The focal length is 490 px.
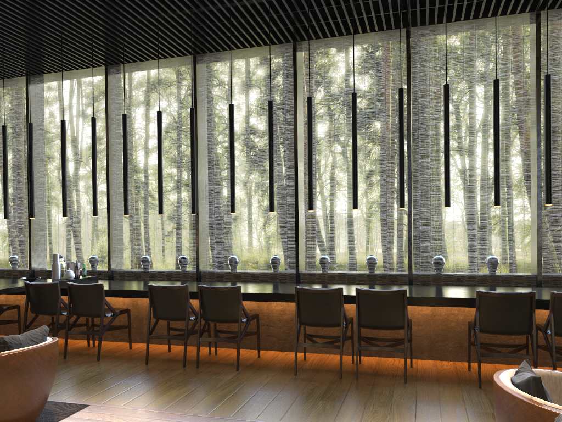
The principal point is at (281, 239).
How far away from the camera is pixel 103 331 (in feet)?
17.2

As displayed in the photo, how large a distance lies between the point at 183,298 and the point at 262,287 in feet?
3.52

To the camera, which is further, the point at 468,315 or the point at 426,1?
the point at 426,1

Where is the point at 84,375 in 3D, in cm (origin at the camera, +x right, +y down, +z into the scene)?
(-189, 130, 466)

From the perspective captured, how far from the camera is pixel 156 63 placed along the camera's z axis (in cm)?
730

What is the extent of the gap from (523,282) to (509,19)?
10.5 feet

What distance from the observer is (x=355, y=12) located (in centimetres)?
575

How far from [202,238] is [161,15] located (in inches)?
118

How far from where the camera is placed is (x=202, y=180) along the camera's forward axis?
7194 mm

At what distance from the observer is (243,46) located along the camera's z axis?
22.3 ft

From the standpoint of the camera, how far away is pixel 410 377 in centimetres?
445

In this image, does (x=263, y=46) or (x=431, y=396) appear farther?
(x=263, y=46)

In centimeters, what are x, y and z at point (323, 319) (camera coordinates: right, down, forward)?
(40, 75, 460)

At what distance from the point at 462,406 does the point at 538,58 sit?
14.3 ft

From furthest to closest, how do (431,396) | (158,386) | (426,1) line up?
(426,1) > (158,386) > (431,396)

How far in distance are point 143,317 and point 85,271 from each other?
1355 millimetres

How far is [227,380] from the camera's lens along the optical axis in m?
4.43

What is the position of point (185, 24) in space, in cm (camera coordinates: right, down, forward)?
(-118, -267, 603)

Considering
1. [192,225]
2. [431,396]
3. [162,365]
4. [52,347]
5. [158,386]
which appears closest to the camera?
[52,347]

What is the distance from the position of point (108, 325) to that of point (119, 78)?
4317 millimetres

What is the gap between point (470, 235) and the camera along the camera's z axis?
6094mm

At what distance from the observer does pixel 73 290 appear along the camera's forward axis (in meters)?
5.34
